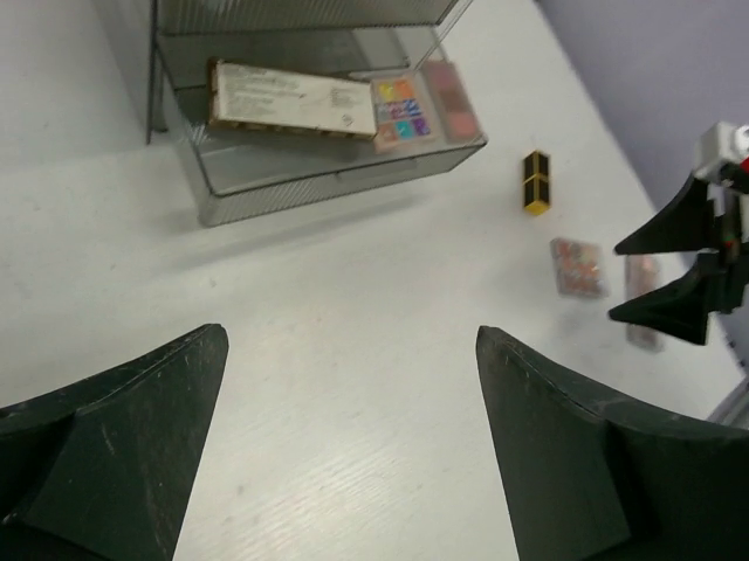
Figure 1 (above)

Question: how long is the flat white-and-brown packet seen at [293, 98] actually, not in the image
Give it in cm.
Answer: 12.6 cm

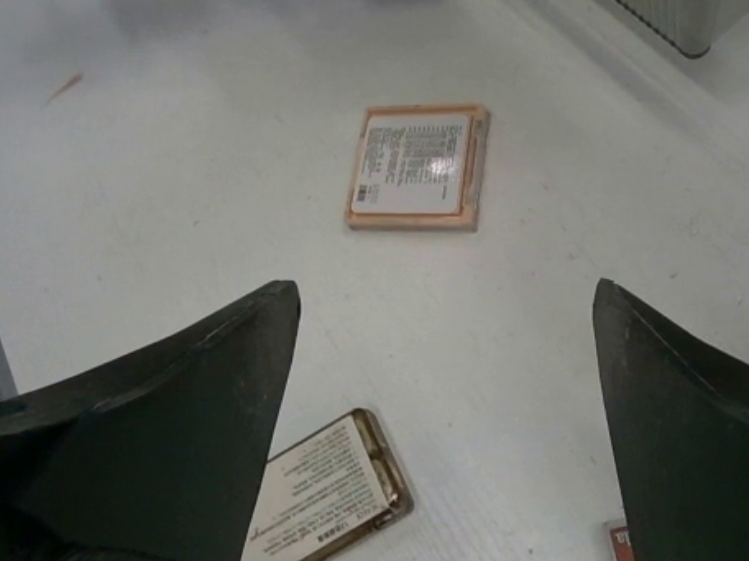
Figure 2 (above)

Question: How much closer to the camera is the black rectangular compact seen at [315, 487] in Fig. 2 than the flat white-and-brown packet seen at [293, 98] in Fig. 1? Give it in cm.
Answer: 5.5 cm

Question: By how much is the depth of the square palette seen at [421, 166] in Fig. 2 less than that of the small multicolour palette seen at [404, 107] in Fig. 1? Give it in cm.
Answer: 7.1 cm

